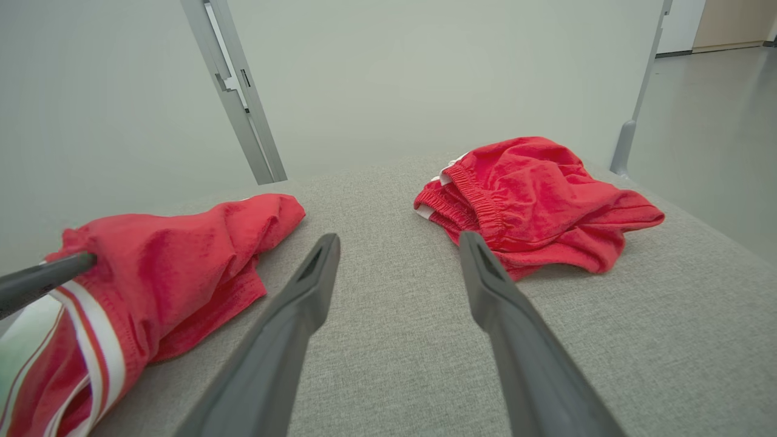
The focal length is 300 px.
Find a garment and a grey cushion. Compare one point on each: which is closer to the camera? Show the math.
Garment: pixel (516, 193), depth ≈ 24.9 cm
Grey cushion: pixel (662, 325), depth ≈ 18.7 cm
Compare the depths: 18.7 < 24.9
Answer: grey cushion
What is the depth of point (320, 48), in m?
0.616
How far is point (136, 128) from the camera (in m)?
0.640
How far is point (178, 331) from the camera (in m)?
0.206
